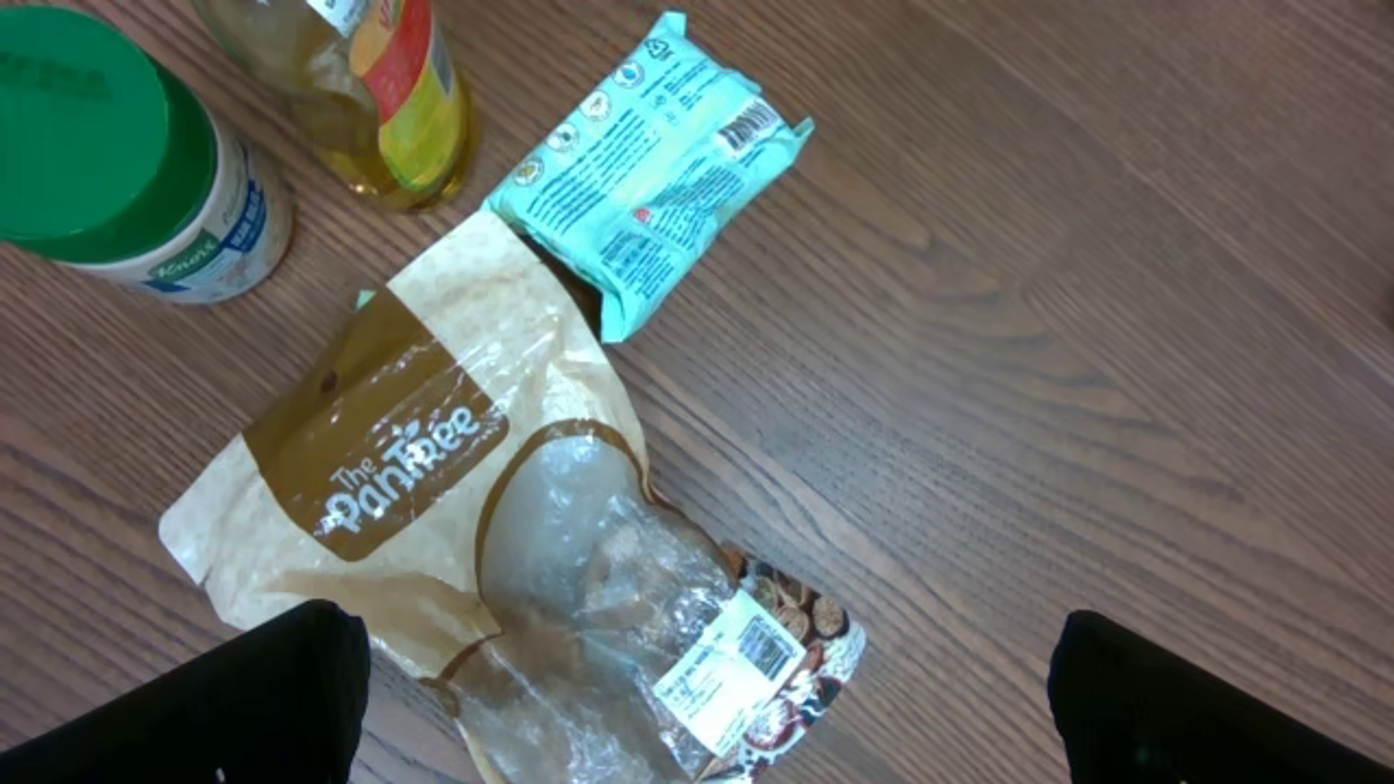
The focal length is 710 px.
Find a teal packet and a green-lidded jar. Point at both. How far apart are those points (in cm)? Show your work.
Teal packet: pixel (626, 192), depth ≈ 27.2 cm
Green-lidded jar: pixel (142, 197), depth ≈ 19.4 cm
Difference across the image ≈ 12.8 cm
Depth difference = 27.2 - 19.4 = 7.8 cm
Distance = sqrt(difference across the image^2 + depth difference^2) = sqrt(12.8^2 + 7.8^2) = 15.0 cm
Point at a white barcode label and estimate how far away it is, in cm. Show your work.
Position in the image: (737, 665)
Edge pixels: (685, 725), (776, 621)
Size in pixels = sqrt((776 - 685)^2 + (725 - 621)^2) = 138 px
Real size ≈ 4.9 cm
Depth = focal length * real size / size in pixels = 710 * 4.9 / 138 = 25.2 cm
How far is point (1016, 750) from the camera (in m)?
0.30
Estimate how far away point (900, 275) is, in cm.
31.0
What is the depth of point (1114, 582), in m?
0.31
